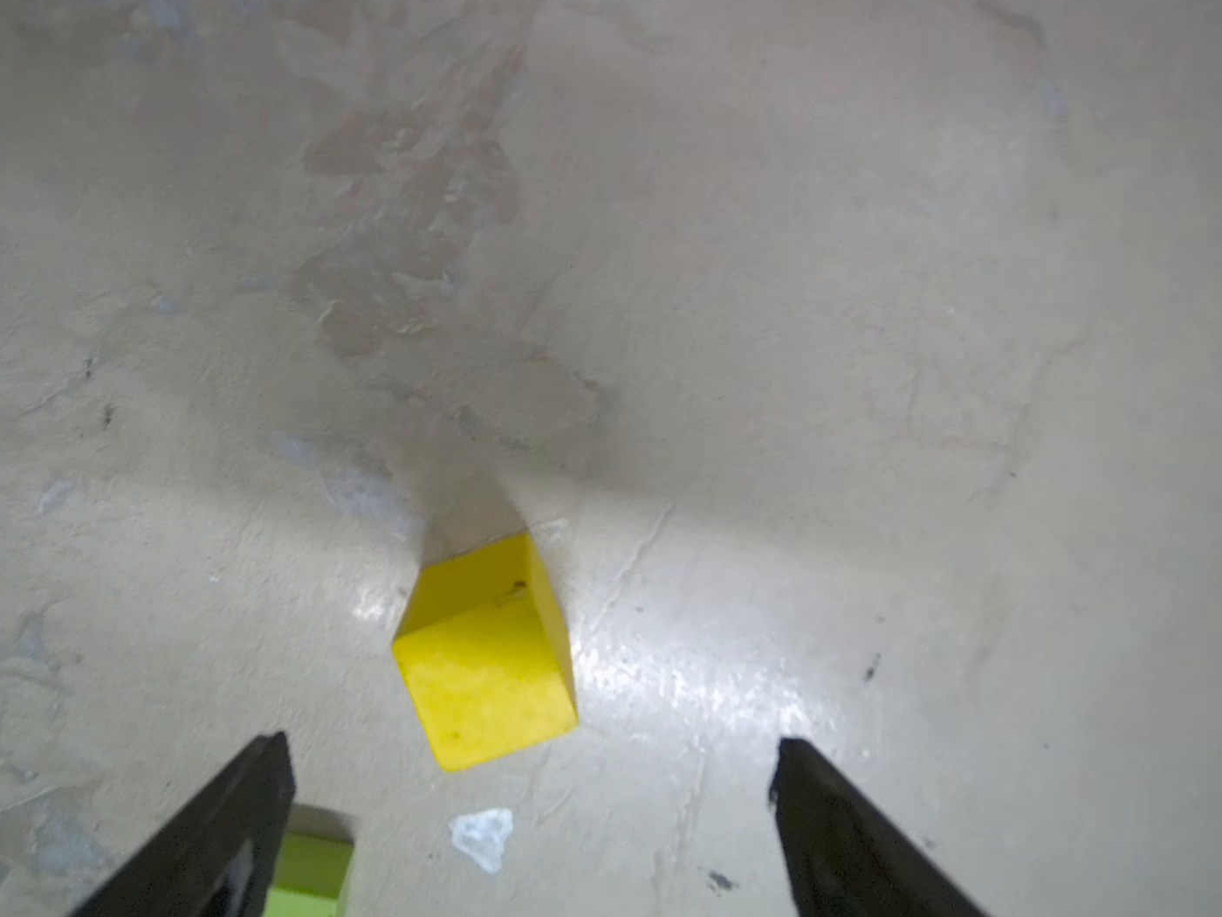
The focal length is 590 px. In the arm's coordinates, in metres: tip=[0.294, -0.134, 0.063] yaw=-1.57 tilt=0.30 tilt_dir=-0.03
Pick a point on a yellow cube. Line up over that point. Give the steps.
Yellow cube: pixel (484, 658)
Spot straight below the gripper: (526, 642)
Gap right in the picture ≈ -0.008 m
Gap up in the picture ≈ -0.003 m
Picture right, in the arm's axes = (cos(yaw), sin(yaw)) = (cos(-1.57), sin(-1.57)) = (0.001, -1.000)
Picture up, in the arm's axes = (-sin(yaw), cos(yaw)) = (1.000, 0.001)
Move = gap right · picture right + gap up · picture up = -0.008 · (0.001, -1.000) + (-0.003) · (1.000, 0.001) = (-0.003, 0.008) m
New position = tip + move = (0.294, -0.134) + (-0.003, 0.008) = (0.291, -0.126) m
Distance to move = √((-0.003)² + 0.008²) = 0.009 m
Lined up already (within 0.02 m)? 0.009 < 0.02, so yes
